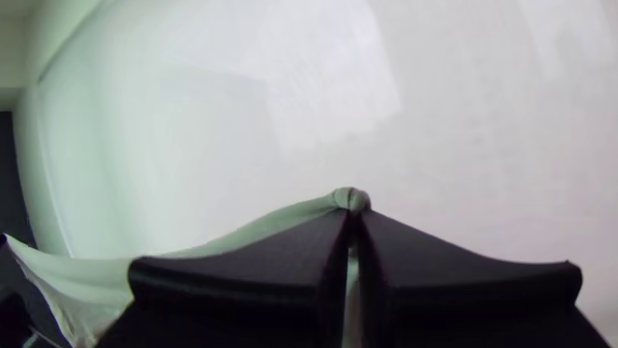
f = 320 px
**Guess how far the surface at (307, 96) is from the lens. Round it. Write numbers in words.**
Fifty centimetres

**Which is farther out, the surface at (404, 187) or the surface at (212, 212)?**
The surface at (212, 212)

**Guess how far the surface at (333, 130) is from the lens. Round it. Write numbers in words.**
Fifty centimetres

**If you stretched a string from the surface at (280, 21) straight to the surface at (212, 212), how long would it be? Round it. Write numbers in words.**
Thirty-eight centimetres

